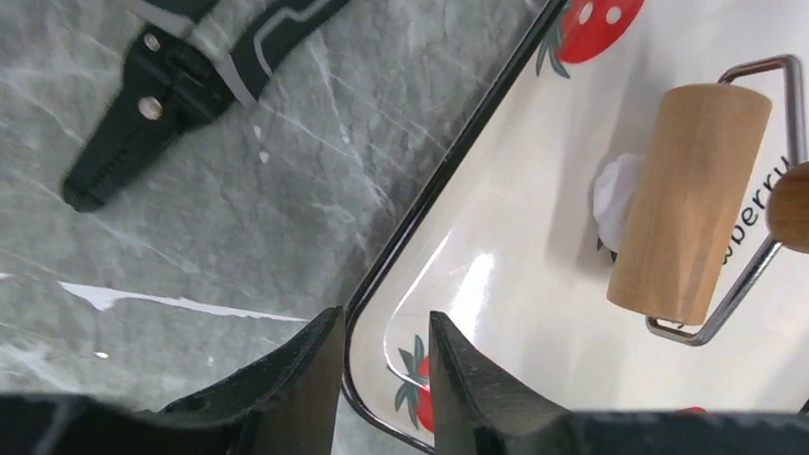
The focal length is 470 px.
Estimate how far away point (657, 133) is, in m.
0.204
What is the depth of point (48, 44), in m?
0.176
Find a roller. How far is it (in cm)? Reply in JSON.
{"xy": [688, 204], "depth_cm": 19.3}
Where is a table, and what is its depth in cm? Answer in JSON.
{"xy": [161, 252], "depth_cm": 20.0}
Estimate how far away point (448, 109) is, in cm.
21.2
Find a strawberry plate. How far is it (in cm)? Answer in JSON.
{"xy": [512, 302], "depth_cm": 23.6}
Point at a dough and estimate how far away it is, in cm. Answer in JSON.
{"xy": [613, 189], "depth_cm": 23.5}
